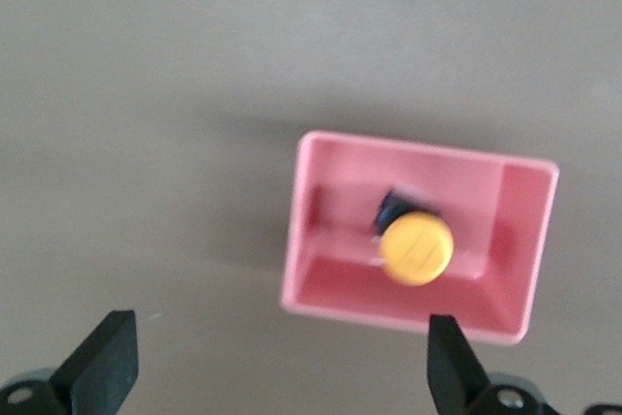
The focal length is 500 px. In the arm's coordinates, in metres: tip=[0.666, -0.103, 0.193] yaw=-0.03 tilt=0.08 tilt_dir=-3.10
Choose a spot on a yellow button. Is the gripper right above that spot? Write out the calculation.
Yellow button: at (416, 248)
Going straight down, the gripper lands at: (324, 196)
Offset right in the picture: about 0.055 m
Offset up in the picture: about -0.009 m
Picture right, in the arm's axes = (cos(yaw), sin(yaw)) = (cos(-0.03), sin(-0.03)) = (1.000, -0.030)
Picture up, in the arm's axes = (-sin(yaw), cos(yaw)) = (0.030, 1.000)
Move = offset right * picture right + offset up * picture up = 0.055 * (1.000, -0.030) + (-0.009) * (0.030, 1.000) = (0.055, -0.011) m
Goal = tip + move = (0.666, -0.103) + (0.055, -0.011) = (0.721, -0.114) m
Distance to move = sqrt(0.055^2 + (-0.011)^2) = 0.056 m
Lined up (within 0.02 m)? 0.056 >= 0.02, so no
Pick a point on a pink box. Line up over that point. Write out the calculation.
Pink box: at (523, 248)
Going straight down, the gripper lands at: (324, 196)
Offset right in the picture: about 0.124 m
Offset up in the picture: about -0.020 m
Picture right, in the arm's axes = (cos(yaw), sin(yaw)) = (cos(-0.03), sin(-0.03)) = (1.000, -0.030)
Picture up, in the arm's axes = (-sin(yaw), cos(yaw)) = (0.030, 1.000)
Move = offset right * picture right + offset up * picture up = 0.124 * (1.000, -0.030) + (-0.020) * (0.030, 1.000) = (0.123, -0.024) m
Goal = tip + move = (0.666, -0.103) + (0.123, -0.024) = (0.789, -0.127) m
Distance to move = sqrt(0.123^2 + (-0.024)^2) = 0.125 m
Lined up already (within 0.02 m)? 0.125 >= 0.02, so no
